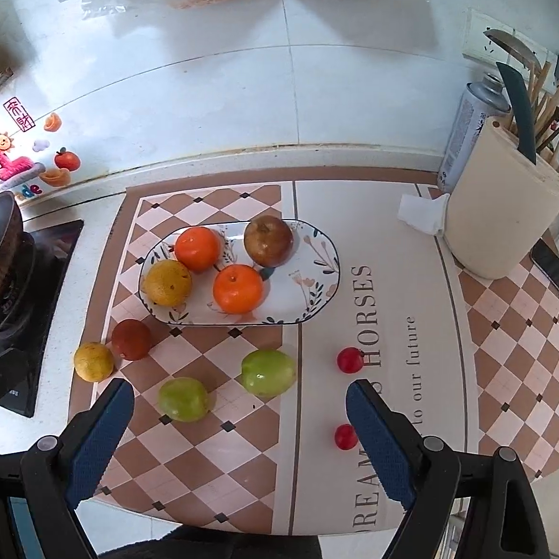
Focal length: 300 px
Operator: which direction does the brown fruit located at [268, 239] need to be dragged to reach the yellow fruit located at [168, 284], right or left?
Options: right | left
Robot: left
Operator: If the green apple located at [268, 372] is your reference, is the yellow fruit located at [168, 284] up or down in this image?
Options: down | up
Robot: up
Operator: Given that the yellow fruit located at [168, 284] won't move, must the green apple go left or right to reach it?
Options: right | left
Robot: left
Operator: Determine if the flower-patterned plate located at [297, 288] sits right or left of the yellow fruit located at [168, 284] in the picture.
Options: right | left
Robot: right
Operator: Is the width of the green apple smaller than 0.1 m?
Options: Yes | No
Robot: Yes
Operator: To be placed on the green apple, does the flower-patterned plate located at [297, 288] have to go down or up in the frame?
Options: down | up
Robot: down
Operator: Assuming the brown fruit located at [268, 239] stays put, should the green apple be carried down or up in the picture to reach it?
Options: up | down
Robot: up
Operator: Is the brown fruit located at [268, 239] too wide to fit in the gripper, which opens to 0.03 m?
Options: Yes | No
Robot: Yes
